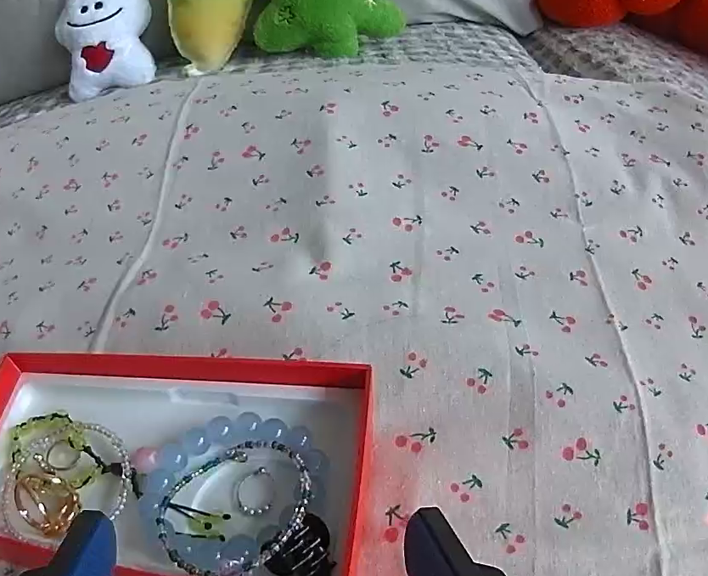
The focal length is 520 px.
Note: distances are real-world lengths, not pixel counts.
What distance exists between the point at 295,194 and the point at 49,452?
0.742ft

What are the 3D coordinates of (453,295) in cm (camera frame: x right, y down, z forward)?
(5.7, 0.3, 29.4)

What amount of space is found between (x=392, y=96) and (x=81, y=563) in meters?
0.39

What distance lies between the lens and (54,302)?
0.31m

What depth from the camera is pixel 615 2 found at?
22.21 inches

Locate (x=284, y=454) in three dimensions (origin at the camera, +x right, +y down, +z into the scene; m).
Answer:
(-0.026, 0.063, 0.192)

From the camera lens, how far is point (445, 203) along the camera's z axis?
34.5 centimetres

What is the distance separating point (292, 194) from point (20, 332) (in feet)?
0.67

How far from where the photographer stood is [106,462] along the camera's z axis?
0.627 feet

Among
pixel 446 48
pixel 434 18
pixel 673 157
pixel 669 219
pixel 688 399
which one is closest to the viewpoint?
pixel 688 399

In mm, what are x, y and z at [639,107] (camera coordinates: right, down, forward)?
(257, -169, 398)

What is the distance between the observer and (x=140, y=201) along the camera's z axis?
1.215ft

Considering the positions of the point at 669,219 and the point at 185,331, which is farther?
the point at 669,219

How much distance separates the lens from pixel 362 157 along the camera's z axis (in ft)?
1.19

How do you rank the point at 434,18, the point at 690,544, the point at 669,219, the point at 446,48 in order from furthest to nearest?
the point at 434,18
the point at 446,48
the point at 669,219
the point at 690,544

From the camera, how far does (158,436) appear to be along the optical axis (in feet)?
0.66

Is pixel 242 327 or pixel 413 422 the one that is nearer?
pixel 413 422

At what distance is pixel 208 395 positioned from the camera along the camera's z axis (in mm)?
211

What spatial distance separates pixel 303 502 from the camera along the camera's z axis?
0.542ft

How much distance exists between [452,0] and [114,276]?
0.56 meters

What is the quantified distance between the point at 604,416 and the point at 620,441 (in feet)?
0.05

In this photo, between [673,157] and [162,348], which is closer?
[162,348]

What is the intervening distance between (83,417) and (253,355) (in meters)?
0.09
